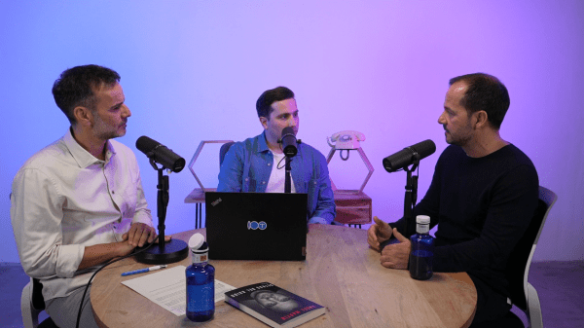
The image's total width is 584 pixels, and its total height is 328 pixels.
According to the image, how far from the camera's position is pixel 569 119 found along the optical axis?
3.97 meters

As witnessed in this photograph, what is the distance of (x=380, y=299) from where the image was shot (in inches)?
50.9

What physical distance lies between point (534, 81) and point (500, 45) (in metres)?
0.43

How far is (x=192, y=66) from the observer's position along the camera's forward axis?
3842mm

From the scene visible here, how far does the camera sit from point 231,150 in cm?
266

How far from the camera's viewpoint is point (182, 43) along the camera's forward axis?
12.5 ft

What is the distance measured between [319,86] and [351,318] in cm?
294

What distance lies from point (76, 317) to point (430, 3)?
3.54 meters

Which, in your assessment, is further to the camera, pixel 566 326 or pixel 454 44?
pixel 454 44

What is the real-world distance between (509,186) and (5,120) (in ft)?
12.7

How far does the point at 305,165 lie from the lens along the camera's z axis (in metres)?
2.65

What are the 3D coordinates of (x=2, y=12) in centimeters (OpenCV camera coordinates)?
(-237, -124, 371)

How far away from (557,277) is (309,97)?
8.36 feet

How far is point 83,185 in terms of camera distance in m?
1.71

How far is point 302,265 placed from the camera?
1.57m

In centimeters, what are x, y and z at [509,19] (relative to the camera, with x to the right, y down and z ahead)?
(185, -122, 386)

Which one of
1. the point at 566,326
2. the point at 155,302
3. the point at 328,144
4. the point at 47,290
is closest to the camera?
the point at 155,302

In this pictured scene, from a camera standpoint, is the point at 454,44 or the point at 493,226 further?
the point at 454,44

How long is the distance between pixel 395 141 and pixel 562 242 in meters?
1.79

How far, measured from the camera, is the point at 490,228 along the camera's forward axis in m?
1.67

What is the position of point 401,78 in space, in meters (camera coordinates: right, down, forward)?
(0.95, -0.74, 3.92)

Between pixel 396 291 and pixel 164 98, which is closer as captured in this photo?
pixel 396 291

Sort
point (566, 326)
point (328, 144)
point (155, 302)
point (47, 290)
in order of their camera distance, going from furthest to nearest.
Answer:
1. point (328, 144)
2. point (566, 326)
3. point (47, 290)
4. point (155, 302)
